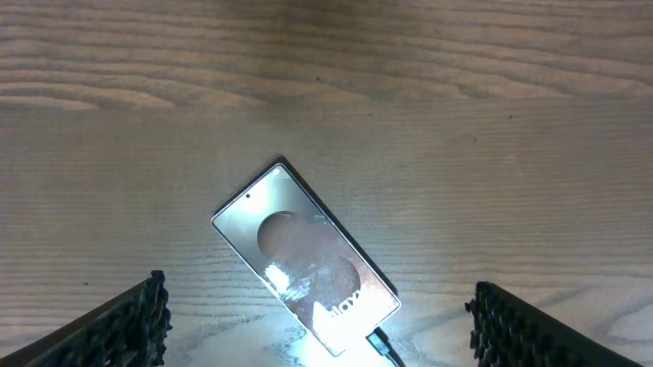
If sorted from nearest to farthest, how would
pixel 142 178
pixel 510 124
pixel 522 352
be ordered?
pixel 522 352
pixel 142 178
pixel 510 124

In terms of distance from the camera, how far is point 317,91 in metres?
0.28

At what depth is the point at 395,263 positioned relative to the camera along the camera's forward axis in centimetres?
29.3

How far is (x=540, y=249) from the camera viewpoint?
0.994 feet

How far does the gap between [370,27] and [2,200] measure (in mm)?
330

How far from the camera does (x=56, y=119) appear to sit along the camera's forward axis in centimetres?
26.2

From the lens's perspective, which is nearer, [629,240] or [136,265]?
[136,265]

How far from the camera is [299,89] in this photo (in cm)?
27.6

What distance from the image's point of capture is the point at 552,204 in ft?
0.99

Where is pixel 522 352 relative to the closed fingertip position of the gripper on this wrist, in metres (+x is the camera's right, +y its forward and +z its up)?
(0.044, -0.023, -0.004)

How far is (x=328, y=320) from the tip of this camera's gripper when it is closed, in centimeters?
20.4

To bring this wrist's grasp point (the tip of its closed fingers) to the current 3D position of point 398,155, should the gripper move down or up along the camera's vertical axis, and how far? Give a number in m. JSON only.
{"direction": "up", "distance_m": 0.058}

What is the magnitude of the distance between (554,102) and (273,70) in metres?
0.25

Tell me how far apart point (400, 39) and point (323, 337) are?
0.861 ft

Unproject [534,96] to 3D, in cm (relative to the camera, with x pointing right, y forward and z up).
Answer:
(18.2, 29.2, 7.8)

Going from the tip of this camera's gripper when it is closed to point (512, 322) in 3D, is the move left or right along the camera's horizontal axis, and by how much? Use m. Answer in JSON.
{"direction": "right", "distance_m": 0.043}

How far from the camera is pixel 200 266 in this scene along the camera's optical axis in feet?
0.92

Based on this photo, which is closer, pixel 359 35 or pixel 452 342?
pixel 359 35

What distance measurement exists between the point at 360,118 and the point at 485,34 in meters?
0.13

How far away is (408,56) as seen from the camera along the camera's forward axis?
0.28m

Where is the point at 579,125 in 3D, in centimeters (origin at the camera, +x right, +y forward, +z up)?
(22.6, 29.8, 5.2)

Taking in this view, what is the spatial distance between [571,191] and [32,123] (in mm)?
464

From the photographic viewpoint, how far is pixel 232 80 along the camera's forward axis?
0.27m

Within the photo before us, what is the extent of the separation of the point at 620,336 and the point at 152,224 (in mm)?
444

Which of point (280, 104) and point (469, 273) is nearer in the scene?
point (280, 104)

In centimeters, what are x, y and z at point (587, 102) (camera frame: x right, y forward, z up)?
(23.3, 29.7, 7.4)

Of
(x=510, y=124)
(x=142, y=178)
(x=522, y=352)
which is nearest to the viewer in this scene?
(x=522, y=352)
